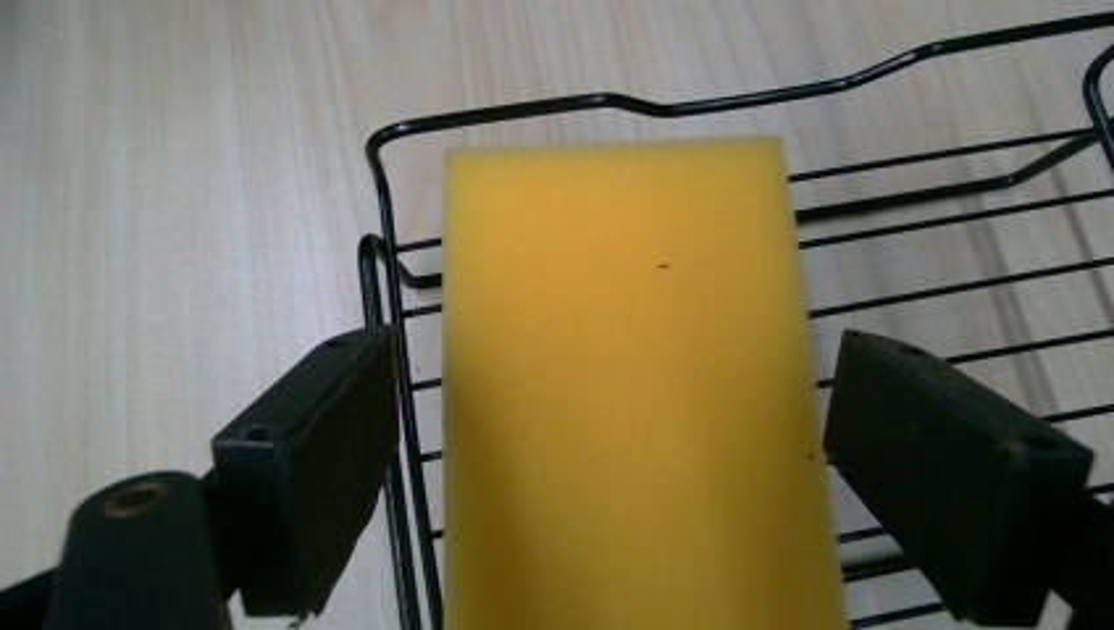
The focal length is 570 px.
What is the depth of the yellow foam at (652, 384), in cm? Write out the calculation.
True span ≈ 6.8 cm
Edges: (445, 384), (810, 384)
Apparent span = 810 - 445 = 365 px
Depth = focal length × true span / apparent span = 570 × 6.8 / 365 = 10.6 cm
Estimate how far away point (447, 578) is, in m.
0.100
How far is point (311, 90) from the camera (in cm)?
19.6
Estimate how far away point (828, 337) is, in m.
0.177
